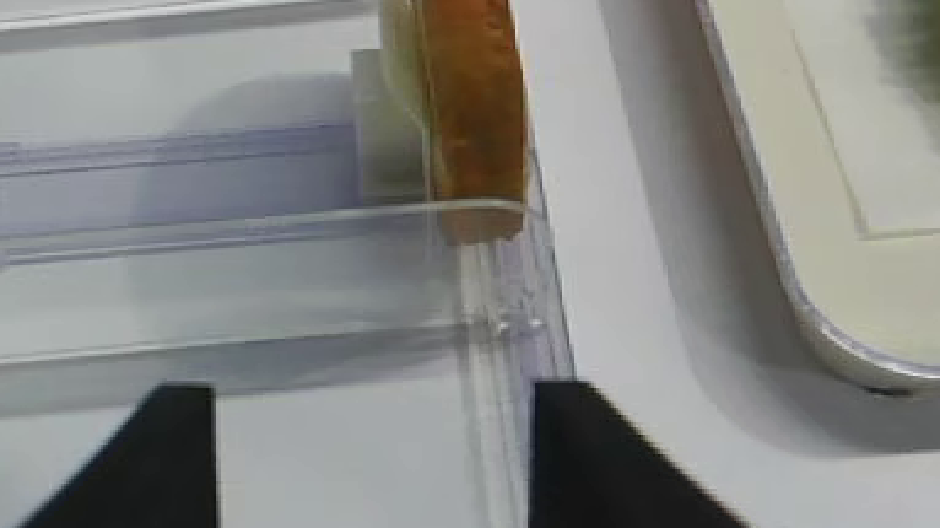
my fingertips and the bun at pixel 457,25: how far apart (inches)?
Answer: 6.6 in.
